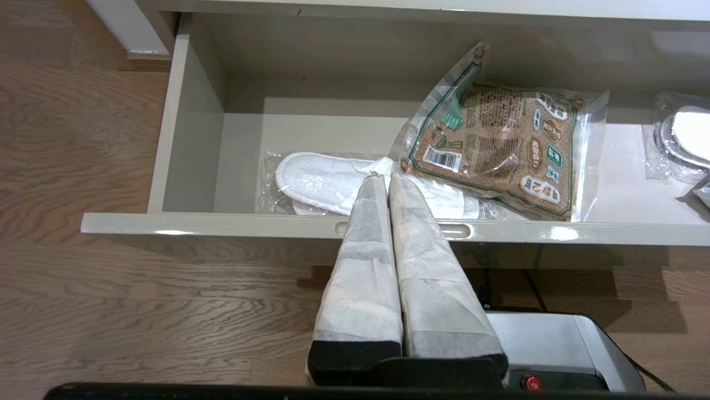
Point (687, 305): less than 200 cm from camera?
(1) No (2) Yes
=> 2
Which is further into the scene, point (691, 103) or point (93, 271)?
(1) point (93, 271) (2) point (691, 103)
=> 1
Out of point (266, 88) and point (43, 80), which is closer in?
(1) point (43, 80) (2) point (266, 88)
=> 2
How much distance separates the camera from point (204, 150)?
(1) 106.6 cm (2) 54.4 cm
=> 2
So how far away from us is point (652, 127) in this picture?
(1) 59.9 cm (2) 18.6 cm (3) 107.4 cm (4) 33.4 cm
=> 1
